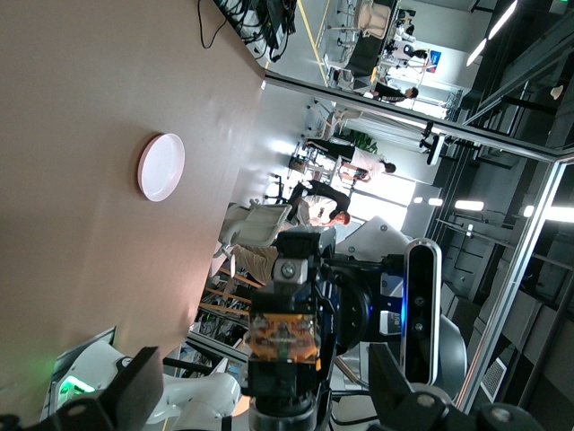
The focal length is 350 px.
- the switch major axis length: 4 centimetres
- grip width for the switch: 3 centimetres
- estimated depth of the switch: 22 centimetres
